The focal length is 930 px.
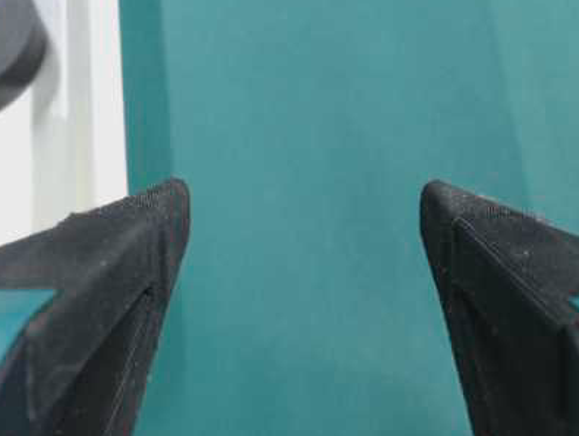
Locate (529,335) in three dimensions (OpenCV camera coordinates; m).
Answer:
(0.029, 0.014, 0.113)

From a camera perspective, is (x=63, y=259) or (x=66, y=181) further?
(x=66, y=181)

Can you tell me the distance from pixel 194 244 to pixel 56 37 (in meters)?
0.108

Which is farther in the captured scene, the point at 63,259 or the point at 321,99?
the point at 321,99

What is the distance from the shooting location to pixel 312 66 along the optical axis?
0.358m

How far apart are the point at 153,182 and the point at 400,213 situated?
0.090 m

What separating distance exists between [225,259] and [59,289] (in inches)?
8.58

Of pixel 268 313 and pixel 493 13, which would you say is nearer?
pixel 268 313

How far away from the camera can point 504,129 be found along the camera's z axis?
1.123ft

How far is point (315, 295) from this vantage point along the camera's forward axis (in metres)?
0.317

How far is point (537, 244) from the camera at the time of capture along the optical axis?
0.123m

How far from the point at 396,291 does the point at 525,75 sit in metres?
0.101

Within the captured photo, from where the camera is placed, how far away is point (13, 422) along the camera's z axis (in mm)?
94

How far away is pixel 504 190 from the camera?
332 mm

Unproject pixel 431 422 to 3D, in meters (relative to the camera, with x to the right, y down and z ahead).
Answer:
(0.045, 0.064, 0.298)

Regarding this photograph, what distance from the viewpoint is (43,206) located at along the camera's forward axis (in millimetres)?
334

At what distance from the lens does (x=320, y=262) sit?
322mm

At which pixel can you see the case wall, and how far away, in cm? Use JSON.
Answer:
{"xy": [97, 40], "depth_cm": 31.5}
